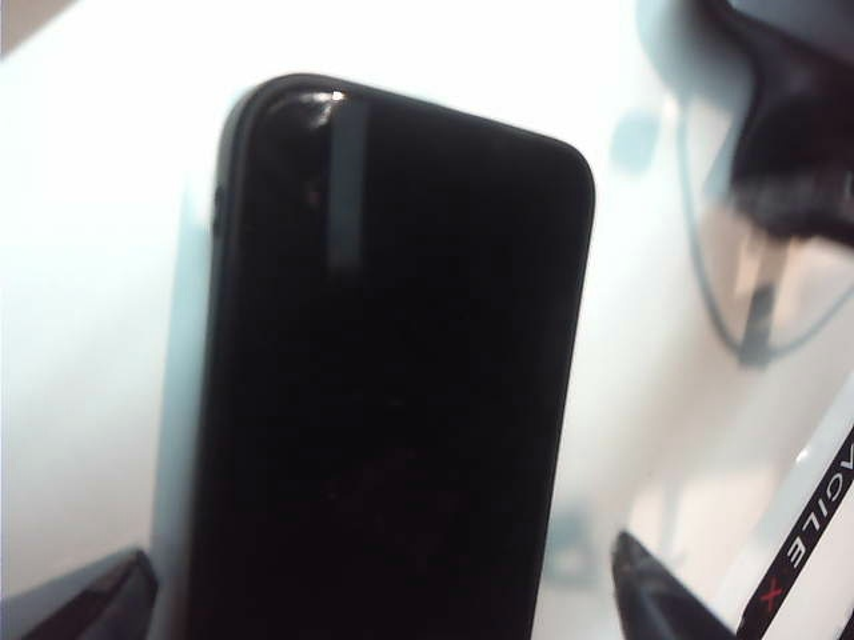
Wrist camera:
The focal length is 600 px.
Suppose you drive the end effector forward by 0.78 inches. Would you still come up short of the black phone located at column 402, row 239? Yes or no? Yes.
Is the gripper's aim off the black phone located at column 402, row 239 by no more than 2 inches? Yes or no? Yes.
